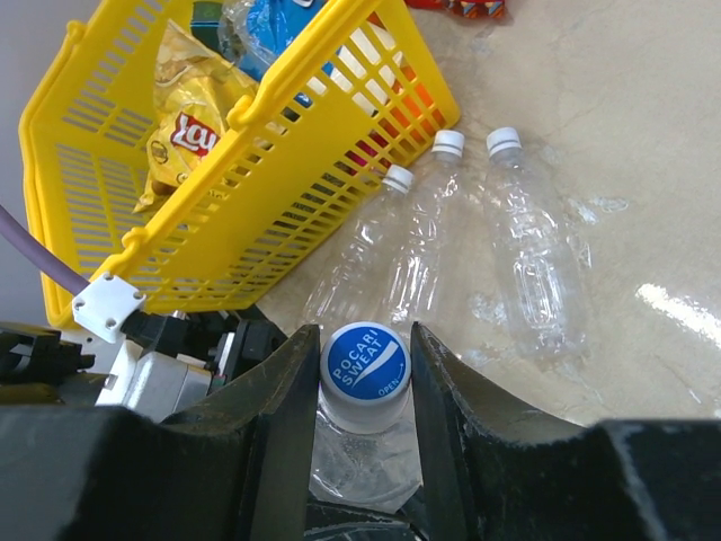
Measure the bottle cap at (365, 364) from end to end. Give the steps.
True size ≈ 3.5 cm
Endpoints: (363, 433), (367, 323)
Size in pixels = sqrt((367 - 363)^2 + (433 - 323)^2) = 110 px
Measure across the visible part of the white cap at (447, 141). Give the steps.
True size ≈ 2.8 cm
Endpoints: (435, 139), (463, 144)
Size in pixels = sqrt((463 - 435)^2 + (144 - 139)^2) = 28 px
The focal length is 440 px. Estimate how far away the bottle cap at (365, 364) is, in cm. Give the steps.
Depth = focal length * true size / size in pixels = 440 * 3.5 / 110 = 14.0 cm
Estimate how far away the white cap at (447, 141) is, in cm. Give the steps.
Depth = focal length * true size / size in pixels = 440 * 2.8 / 28 = 44.0 cm
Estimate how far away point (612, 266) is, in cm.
38.8
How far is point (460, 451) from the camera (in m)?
0.070
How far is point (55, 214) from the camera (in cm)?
48.6
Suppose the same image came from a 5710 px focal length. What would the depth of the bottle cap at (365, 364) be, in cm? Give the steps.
Depth = focal length * true size / size in pixels = 5710 * 3.5 / 110 = 181.7 cm
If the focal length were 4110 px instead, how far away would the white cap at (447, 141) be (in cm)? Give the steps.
Depth = focal length * true size / size in pixels = 4110 * 2.8 / 28 = 411.0 cm
